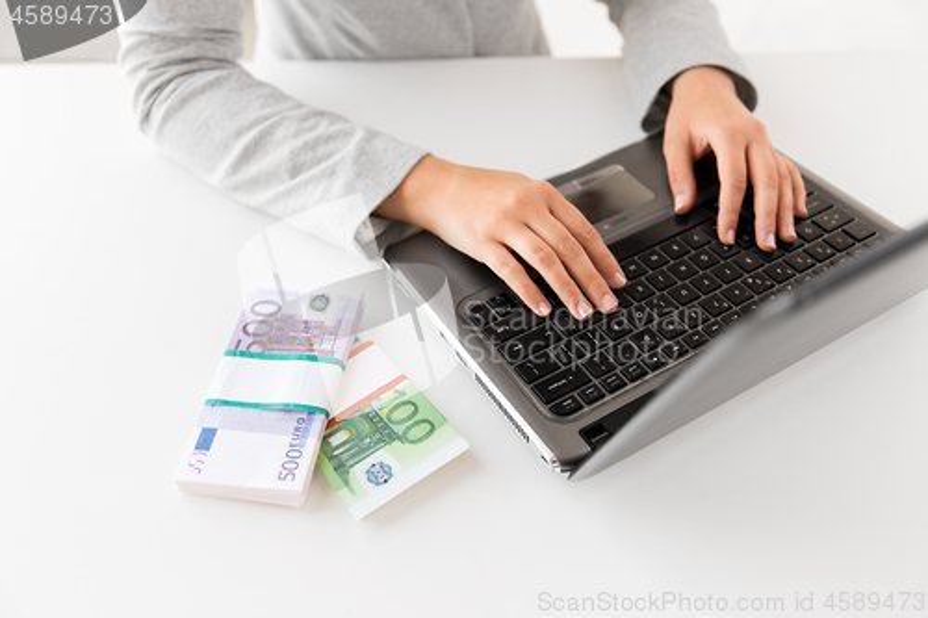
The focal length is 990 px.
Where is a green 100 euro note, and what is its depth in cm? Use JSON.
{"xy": [386, 448], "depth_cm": 61.0}
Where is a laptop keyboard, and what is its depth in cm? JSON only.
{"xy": [661, 305], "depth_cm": 66.1}
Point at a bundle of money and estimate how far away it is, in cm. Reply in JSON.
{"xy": [271, 398], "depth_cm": 62.6}
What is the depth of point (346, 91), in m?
0.89
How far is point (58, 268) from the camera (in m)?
0.73
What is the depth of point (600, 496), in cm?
59.5
